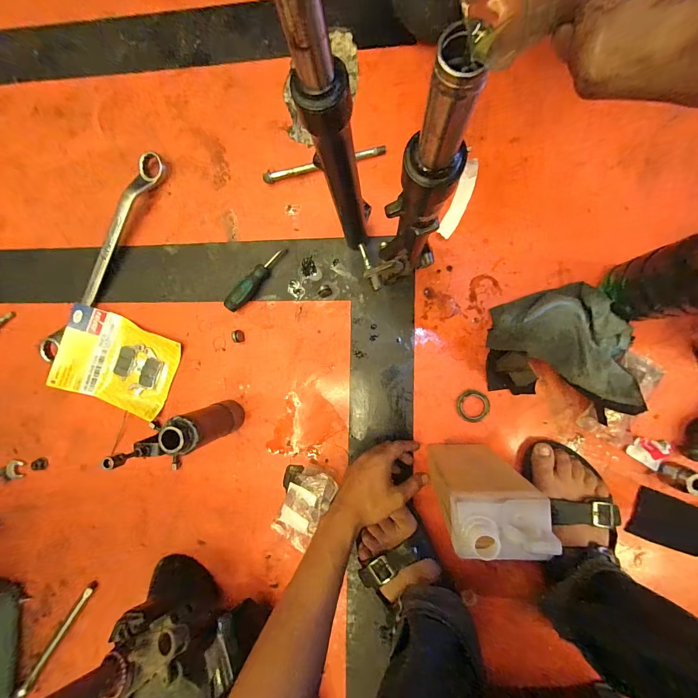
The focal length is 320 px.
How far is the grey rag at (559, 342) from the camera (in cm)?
45.0
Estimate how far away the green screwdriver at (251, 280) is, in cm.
52.0
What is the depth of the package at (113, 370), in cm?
54.8
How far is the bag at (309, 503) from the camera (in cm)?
50.7
